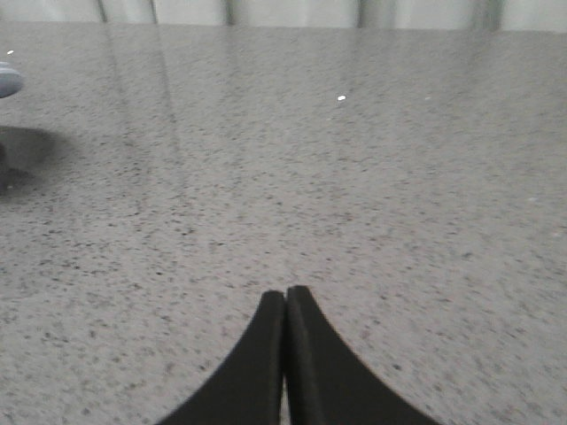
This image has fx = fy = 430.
| the spot at pixel (80, 216) depth estimate | 10.2 inches. |
| the spot at pixel (321, 268) depth value | 8.6 inches. |
| the spot at pixel (514, 198) camera distance | 10.2 inches. |
| foreground pick, the spot at pixel (193, 211) vs the spot at pixel (236, 283) | The spot at pixel (236, 283). |
